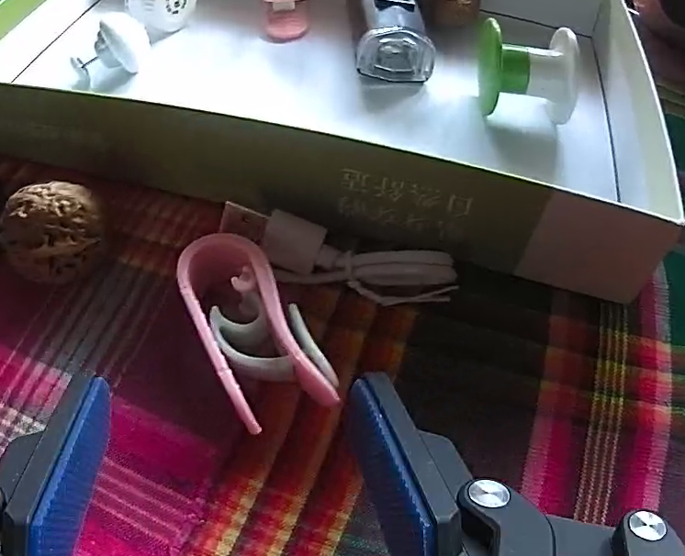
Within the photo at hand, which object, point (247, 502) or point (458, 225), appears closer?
point (247, 502)

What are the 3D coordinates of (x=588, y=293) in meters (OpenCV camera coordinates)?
(0.069, 0.005, 0.148)

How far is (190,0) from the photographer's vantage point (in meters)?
0.214

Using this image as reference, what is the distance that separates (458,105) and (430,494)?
0.148 m

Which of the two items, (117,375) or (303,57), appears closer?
(117,375)

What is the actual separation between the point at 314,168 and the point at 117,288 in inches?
2.48

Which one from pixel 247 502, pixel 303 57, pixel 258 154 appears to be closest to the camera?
pixel 247 502

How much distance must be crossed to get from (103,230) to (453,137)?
11.5cm

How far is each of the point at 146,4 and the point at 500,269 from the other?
0.168 m

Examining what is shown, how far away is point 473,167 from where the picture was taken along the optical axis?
0.125 metres

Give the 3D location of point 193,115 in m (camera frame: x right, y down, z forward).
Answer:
(-0.036, -0.041, 0.134)

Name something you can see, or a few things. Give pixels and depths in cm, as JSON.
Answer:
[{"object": "green box", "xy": [413, 202], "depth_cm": 13.9}]

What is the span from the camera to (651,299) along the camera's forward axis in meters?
0.151

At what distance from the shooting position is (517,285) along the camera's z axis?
0.497 ft

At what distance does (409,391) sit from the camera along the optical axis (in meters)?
0.134

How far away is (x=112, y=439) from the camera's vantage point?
0.122 metres

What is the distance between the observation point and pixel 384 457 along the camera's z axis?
9.4 cm

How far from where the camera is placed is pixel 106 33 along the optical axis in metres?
0.178
